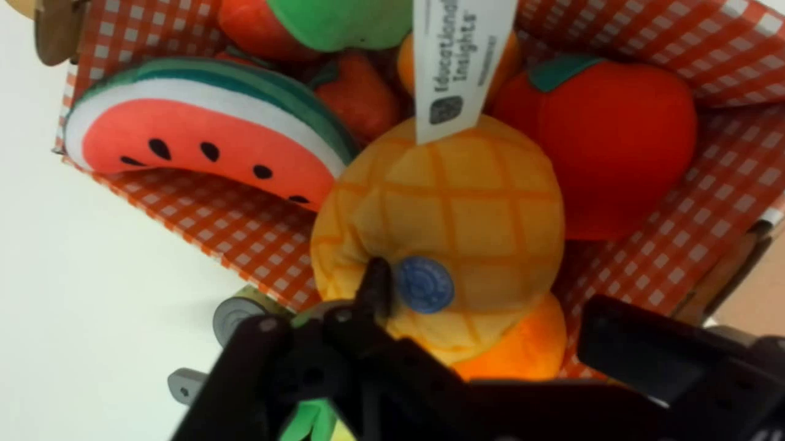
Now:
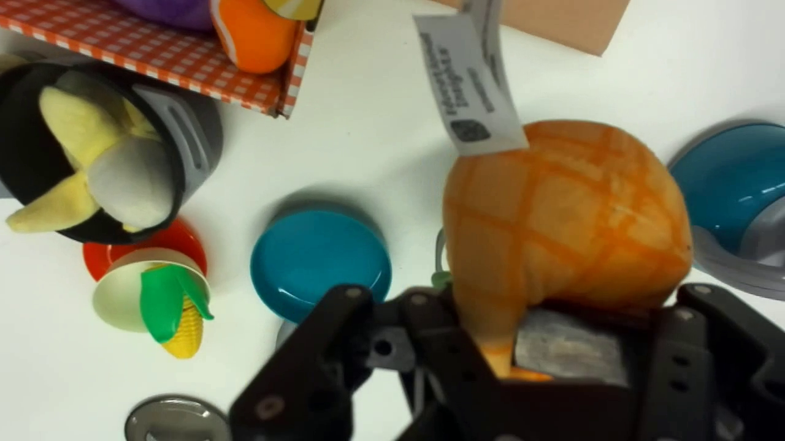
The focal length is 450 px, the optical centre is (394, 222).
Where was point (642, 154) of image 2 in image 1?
moved
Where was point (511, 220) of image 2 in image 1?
moved
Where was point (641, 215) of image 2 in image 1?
moved
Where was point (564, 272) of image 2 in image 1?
moved
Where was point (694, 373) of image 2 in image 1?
on the gripper
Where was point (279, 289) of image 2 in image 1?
out of view
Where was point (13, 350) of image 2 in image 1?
out of view
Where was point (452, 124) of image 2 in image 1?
moved
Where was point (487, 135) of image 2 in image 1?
moved
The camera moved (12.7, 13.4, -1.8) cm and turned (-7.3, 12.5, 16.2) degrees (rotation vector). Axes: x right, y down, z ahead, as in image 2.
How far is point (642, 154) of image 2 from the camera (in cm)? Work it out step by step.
Match in image 1: it moved, so can't triangulate
Depth ≈ 12.3 cm
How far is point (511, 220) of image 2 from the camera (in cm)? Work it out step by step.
Match in image 1: it moved, so can't triangulate
Depth ≈ 11.8 cm
